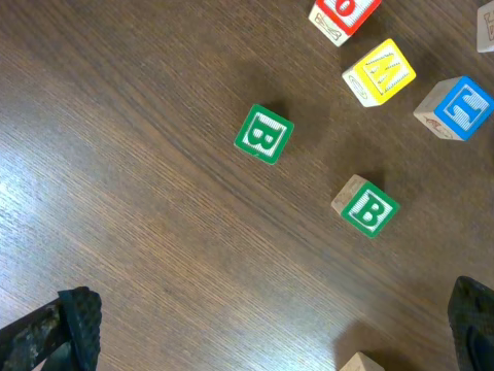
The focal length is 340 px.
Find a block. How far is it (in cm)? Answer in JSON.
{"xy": [453, 111], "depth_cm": 21.4}
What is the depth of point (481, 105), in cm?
21.3
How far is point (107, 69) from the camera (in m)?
0.24
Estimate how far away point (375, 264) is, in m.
0.27
